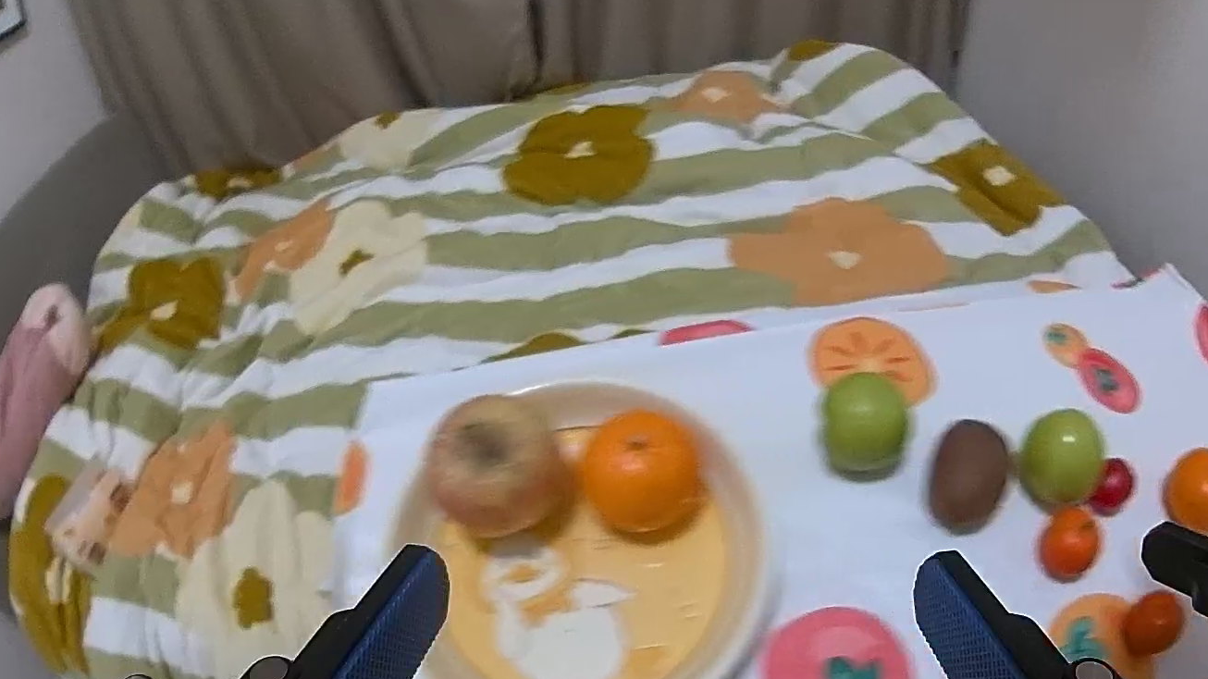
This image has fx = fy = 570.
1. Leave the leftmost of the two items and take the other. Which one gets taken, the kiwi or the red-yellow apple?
The kiwi
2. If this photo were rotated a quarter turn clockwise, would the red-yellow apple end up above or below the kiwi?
Above
